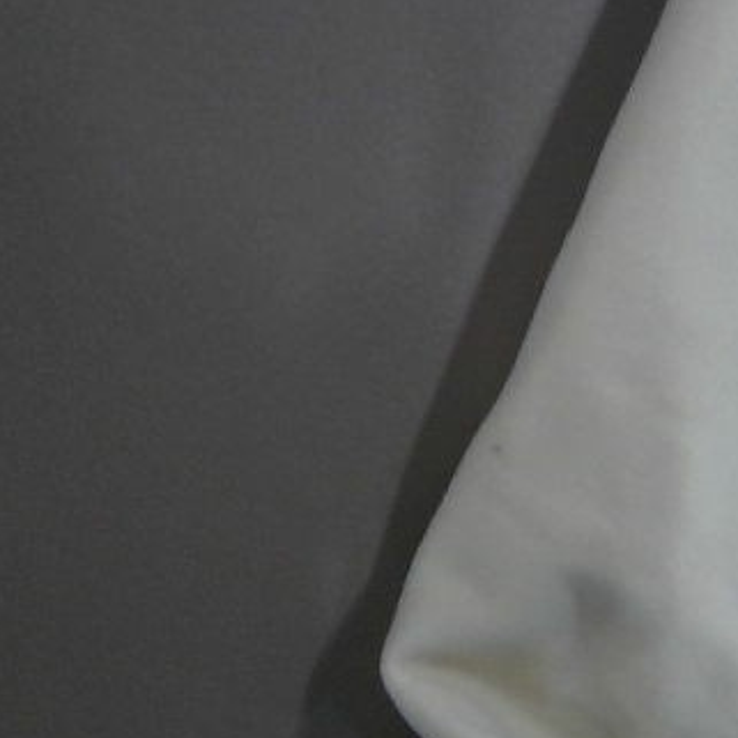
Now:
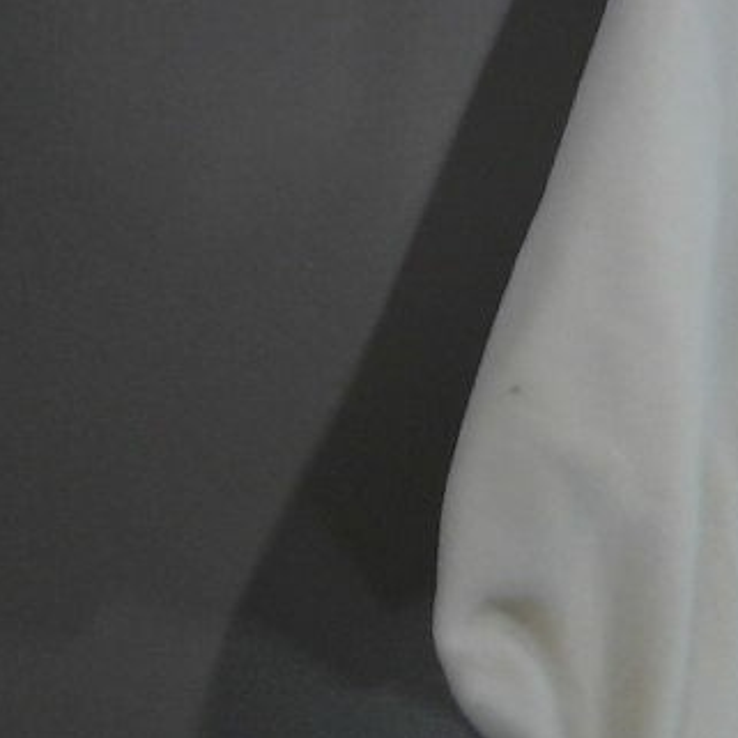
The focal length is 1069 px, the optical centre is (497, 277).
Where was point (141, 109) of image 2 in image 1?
[170, 158]
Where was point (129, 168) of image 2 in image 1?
[157, 227]
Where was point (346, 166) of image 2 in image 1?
[402, 220]
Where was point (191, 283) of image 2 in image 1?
[228, 357]
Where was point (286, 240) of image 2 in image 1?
[335, 305]
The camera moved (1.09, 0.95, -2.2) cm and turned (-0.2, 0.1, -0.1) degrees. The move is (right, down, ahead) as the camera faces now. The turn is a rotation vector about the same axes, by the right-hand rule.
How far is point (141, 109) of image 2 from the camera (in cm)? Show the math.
In image 1: (170, 158)
Lens distortion: small
Corrected for the turn = (170, 158) rotated by (0.2, -0.1, 0.1) degrees = (168, 154)
Shift in y = 154 - 109 = 45 px
Pixels from centre = 154 - 277 = -123 px
Depth = (focal length * move down - pixels from centre * move ahead) / shift = (1069 * 0.95 - (-123) * (-2.2)) / 45 = (1015.55 - 270.6) / 45 = 744.95 / 45 = 16.6 cm
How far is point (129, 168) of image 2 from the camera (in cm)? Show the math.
In image 1: (157, 227)
Lens distortion: small
Corrected for the turn = (157, 227) rotated by (0.2, -0.1, 0.1) degrees = (155, 223)
Shift in y = 223 - 168 = 55 px
Pixels from centre = 223 - 277 = -54 px
Depth = (focal length * move down - pixels from centre * move ahead) / shift = (1069 * 0.95 - (-54) * (-2.2)) / 55 = (1015.55 - 118.8) / 55 = 896.75 / 55 = 16.3 cm
